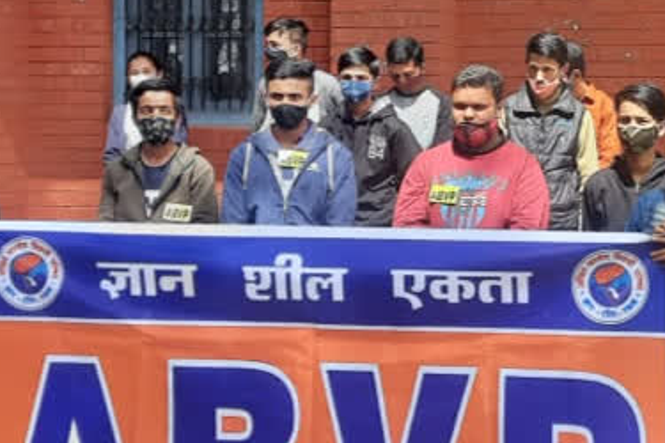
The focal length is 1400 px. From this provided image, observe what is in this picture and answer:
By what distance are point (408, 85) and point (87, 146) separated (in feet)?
8.31

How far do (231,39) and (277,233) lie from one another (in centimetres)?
438

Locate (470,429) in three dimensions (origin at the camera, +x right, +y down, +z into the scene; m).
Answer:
(0.38, 0.56, 3.82)

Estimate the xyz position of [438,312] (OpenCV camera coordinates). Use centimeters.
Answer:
(29, 25, 384)

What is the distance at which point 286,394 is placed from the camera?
391cm

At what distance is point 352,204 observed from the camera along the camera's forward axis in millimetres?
5471

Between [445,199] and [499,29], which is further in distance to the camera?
[499,29]

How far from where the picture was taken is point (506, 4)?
7.68 meters

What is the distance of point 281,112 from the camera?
5.44m

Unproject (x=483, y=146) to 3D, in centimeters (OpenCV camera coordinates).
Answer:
(52, -26, 482)

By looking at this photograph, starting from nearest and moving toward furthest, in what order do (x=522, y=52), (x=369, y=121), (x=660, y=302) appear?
(x=660, y=302) < (x=369, y=121) < (x=522, y=52)

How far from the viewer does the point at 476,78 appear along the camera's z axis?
4.76m

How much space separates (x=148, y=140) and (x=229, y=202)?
409 millimetres

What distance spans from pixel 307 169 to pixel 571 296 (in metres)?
1.83

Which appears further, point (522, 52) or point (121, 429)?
point (522, 52)

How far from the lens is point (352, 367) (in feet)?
12.7

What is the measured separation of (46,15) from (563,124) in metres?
3.65

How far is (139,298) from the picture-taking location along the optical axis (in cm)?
401

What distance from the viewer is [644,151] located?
4.82 m

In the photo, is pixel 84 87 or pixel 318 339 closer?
pixel 318 339

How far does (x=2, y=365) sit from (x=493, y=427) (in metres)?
1.44

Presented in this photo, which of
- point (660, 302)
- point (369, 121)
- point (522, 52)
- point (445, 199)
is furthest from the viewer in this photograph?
point (522, 52)

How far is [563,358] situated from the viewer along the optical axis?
379 cm
